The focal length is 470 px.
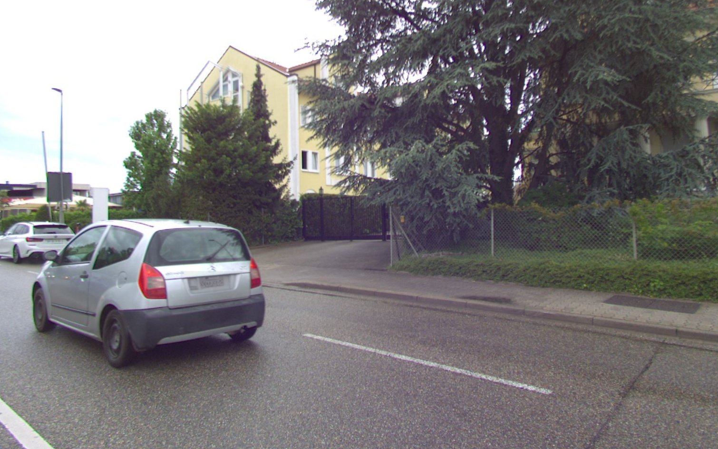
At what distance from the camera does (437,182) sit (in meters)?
11.2

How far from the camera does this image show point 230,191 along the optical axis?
18226mm

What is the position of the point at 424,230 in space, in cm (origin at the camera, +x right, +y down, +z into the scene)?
(192, 16, 1411)

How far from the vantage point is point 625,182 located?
11998mm

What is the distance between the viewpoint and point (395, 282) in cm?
1087

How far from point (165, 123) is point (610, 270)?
143 ft

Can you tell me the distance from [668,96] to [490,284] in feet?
20.4

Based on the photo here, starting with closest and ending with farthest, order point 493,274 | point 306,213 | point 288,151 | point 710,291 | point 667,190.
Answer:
1. point 710,291
2. point 493,274
3. point 667,190
4. point 306,213
5. point 288,151

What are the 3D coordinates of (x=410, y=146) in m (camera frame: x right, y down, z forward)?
(1.32, -1.94, 12.10)

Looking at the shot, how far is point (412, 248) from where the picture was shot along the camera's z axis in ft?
47.4

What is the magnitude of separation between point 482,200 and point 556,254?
3032mm

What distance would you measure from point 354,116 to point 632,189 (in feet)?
25.2

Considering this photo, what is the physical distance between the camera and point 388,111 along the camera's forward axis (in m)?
12.7

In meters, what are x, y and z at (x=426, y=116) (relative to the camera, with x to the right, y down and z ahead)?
(1.76, -2.75, 12.40)

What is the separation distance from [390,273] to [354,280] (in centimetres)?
115

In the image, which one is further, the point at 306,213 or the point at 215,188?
the point at 306,213

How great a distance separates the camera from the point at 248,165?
1863cm

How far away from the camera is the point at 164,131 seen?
44913mm

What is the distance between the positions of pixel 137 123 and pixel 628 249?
1734 inches

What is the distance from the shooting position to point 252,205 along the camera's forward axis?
19283 millimetres

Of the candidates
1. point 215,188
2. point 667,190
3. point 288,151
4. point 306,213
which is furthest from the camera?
point 288,151

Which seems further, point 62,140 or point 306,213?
point 62,140

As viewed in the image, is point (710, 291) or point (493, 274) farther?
point (493, 274)
